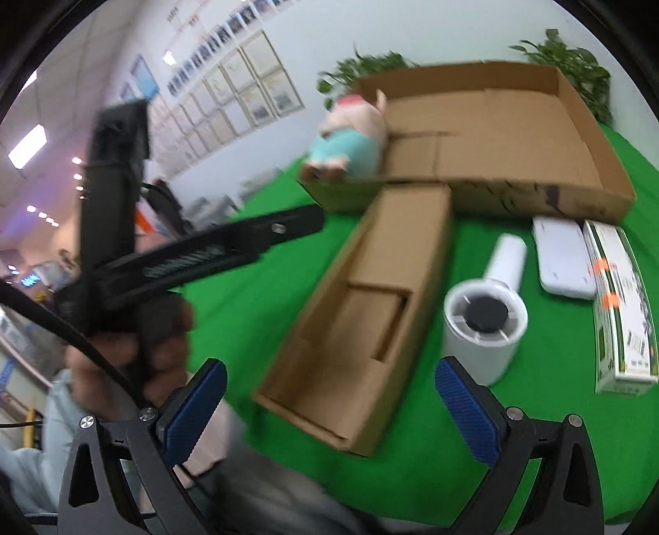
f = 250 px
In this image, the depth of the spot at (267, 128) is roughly 1.8 m.
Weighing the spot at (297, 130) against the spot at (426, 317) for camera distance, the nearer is the spot at (426, 317).
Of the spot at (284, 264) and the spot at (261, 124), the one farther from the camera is the spot at (261, 124).
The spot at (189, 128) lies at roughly 2.2 m from the camera.
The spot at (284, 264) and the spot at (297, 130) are 1.7 m apart.
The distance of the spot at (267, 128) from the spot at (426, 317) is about 2.1 m.
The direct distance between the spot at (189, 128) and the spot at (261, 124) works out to 1.2 m.
